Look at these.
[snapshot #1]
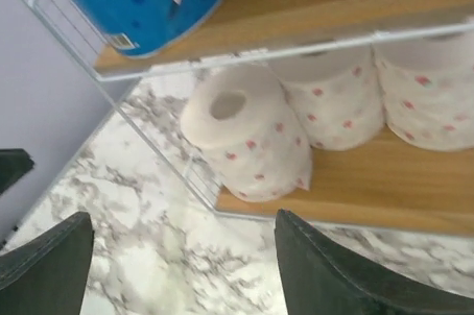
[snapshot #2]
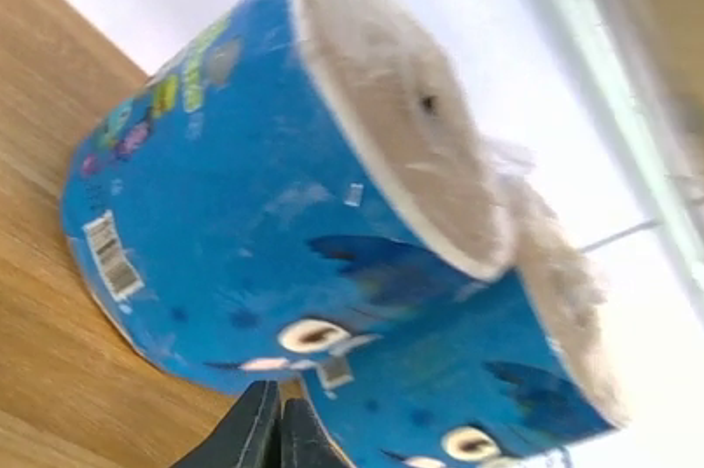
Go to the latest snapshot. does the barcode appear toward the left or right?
Left

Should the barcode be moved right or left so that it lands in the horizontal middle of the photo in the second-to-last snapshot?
Right

